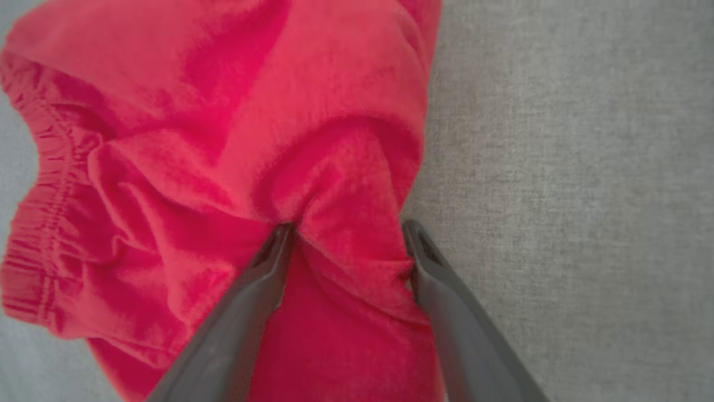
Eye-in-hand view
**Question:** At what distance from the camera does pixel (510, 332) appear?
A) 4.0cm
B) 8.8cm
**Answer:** B) 8.8cm

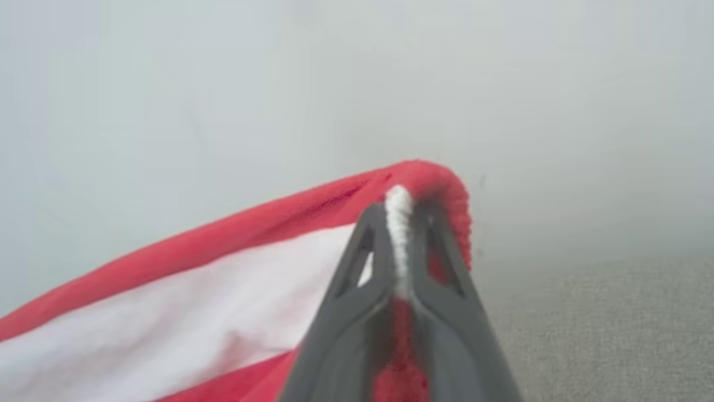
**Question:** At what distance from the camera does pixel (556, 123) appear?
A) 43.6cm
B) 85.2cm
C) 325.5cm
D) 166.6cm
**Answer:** A) 43.6cm

